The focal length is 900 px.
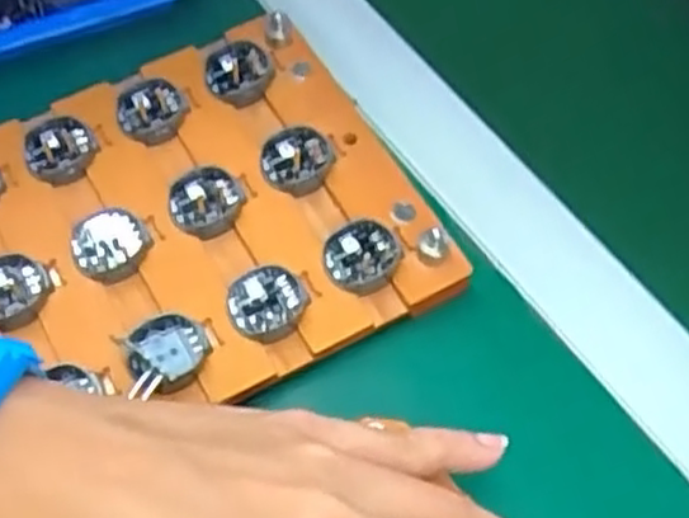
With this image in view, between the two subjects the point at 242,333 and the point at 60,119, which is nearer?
the point at 242,333

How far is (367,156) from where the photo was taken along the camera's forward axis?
1.176 feet

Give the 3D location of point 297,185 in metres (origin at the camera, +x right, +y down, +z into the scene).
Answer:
(-0.018, -0.028, 0.349)

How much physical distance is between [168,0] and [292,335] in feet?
0.55

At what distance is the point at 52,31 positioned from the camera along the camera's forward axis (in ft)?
1.23

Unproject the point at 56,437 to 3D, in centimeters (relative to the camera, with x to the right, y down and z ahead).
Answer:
(-7.7, 4.7, 23.4)

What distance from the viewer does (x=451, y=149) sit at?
1.357 feet

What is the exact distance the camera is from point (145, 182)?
34.8cm

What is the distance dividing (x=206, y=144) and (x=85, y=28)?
3.10 inches

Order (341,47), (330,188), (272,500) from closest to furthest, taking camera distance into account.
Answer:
(272,500)
(330,188)
(341,47)

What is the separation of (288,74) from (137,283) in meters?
0.11

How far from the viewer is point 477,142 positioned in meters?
0.41

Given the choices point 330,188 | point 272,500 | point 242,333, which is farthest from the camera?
point 330,188

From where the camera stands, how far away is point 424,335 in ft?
1.11

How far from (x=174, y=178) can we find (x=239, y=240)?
3.7cm

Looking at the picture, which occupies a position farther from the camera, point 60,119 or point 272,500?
point 60,119

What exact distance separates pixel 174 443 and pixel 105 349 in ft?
0.28

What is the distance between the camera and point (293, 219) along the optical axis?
1.128 ft

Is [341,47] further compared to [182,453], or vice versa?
[341,47]

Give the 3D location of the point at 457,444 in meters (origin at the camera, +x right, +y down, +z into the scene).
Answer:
(0.035, 0.058, 0.281)

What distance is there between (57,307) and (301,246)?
0.09m

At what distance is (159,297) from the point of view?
325 mm

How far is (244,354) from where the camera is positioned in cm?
31.6
